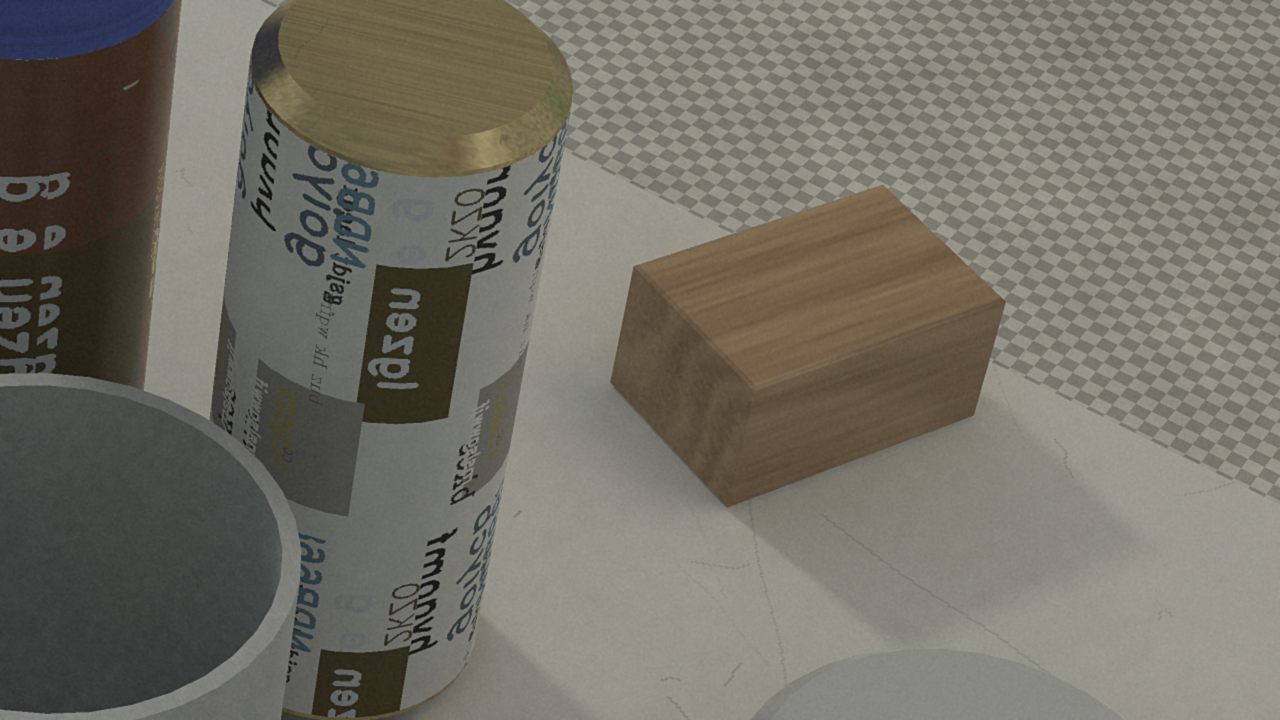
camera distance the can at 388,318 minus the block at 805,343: -11.8 cm.
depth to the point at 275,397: 65.4 cm.
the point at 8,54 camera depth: 64.6 cm.
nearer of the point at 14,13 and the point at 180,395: The point at 14,13.
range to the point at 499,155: 62.1 cm.
